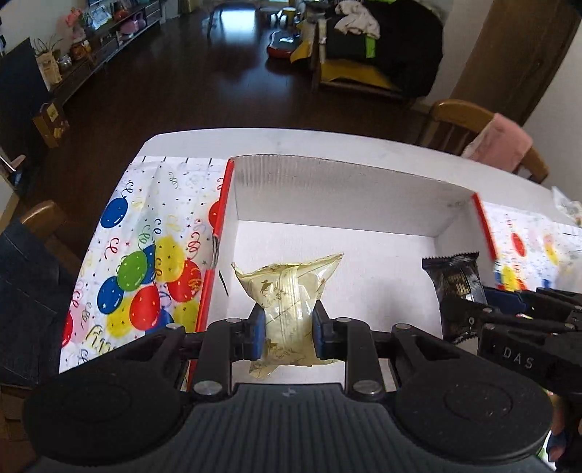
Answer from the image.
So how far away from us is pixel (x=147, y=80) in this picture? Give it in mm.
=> ~1795 mm
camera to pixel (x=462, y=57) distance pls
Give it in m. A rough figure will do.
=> ~1.35 m
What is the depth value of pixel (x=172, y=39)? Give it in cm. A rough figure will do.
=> ~230 cm
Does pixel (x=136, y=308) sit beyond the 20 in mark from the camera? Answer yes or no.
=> no
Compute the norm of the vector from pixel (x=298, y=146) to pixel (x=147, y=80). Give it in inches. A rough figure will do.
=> ~87 in
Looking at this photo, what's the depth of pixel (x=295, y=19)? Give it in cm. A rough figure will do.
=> ~243 cm
